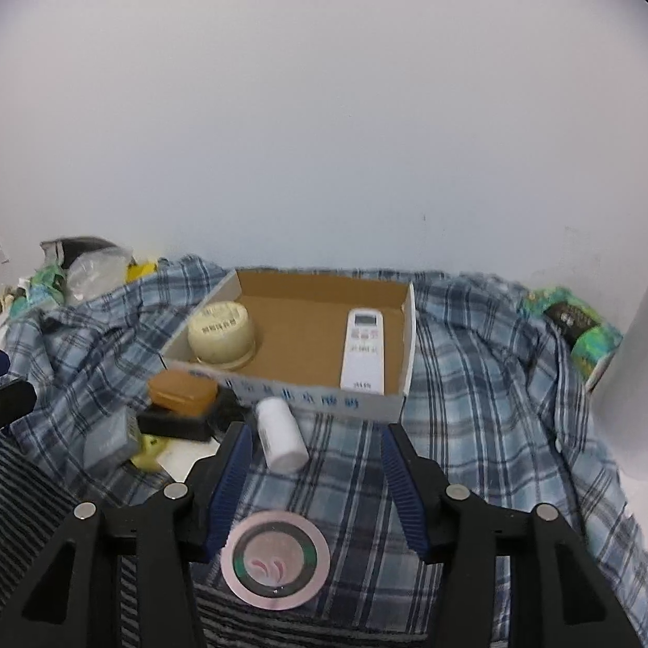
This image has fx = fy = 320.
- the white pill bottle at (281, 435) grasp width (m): 0.03
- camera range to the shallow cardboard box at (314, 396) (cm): 27
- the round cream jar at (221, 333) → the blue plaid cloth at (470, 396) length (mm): 247
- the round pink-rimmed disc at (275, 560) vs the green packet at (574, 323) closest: round pink-rimmed disc
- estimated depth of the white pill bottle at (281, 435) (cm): 24
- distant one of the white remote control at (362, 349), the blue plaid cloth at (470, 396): white remote control
